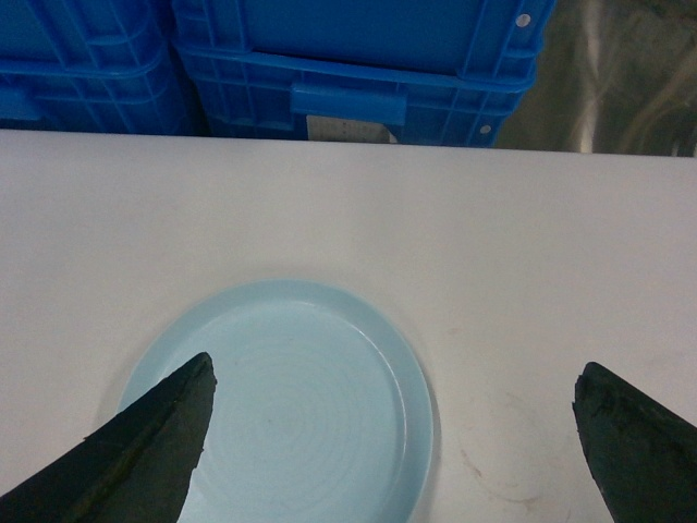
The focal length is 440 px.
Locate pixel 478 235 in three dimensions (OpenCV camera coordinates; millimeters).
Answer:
(101, -28, 354)

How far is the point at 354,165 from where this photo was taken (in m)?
0.384

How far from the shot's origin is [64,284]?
0.306 meters

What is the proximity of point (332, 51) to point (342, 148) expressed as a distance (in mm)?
80

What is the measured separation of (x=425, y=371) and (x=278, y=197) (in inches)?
7.14

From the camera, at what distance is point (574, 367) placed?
0.981ft

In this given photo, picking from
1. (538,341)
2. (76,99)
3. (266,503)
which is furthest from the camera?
(76,99)

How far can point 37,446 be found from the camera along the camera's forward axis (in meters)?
0.252

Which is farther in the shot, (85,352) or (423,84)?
(423,84)

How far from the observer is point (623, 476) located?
3.29 inches

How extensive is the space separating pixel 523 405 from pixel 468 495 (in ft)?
0.222

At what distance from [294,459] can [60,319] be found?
18.4 centimetres

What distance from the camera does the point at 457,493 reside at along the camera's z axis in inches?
9.92

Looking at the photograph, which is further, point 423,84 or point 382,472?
point 423,84

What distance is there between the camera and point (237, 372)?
0.280m

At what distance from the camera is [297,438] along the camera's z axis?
26.1cm

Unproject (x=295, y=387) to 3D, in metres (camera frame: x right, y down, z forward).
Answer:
(-0.037, 0.074, 0.277)
